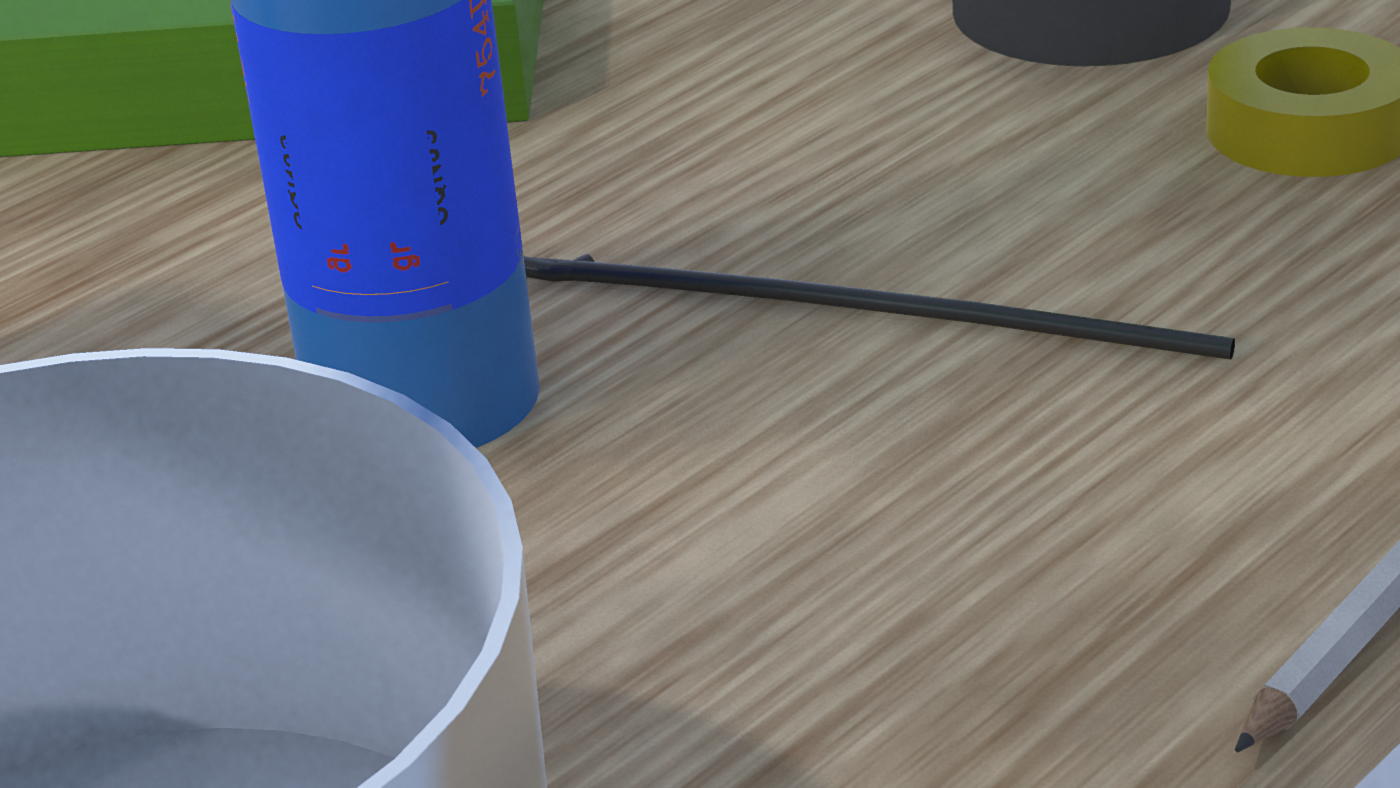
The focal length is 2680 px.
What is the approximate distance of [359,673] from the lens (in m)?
0.549

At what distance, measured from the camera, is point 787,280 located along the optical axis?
2.332 feet

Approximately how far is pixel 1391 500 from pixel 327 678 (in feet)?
0.806

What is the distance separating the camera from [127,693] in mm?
564

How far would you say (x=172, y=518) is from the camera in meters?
0.543

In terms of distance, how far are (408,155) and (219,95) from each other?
21.3 centimetres

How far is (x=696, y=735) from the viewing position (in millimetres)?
562

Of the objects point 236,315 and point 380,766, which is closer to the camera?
point 380,766

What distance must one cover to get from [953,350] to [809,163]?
115mm

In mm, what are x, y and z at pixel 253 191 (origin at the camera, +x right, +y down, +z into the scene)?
(-132, -60, 791)

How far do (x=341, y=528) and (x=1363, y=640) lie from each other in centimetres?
21.4

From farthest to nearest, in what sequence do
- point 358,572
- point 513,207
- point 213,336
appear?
1. point 213,336
2. point 513,207
3. point 358,572

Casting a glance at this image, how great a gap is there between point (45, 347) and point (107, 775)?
0.195m

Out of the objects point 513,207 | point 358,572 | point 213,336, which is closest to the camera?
point 358,572

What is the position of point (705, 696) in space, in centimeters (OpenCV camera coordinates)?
(0.1, 6.5, 57.3)

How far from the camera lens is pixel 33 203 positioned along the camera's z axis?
796 mm

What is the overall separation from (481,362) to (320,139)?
72 mm

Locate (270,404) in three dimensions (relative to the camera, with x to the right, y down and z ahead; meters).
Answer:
(-0.084, 0.002, 0.522)

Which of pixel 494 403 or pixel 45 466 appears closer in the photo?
pixel 45 466

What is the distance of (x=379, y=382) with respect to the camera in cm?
64.8

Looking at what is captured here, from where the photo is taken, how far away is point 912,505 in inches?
24.70

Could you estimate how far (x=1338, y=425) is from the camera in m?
0.642
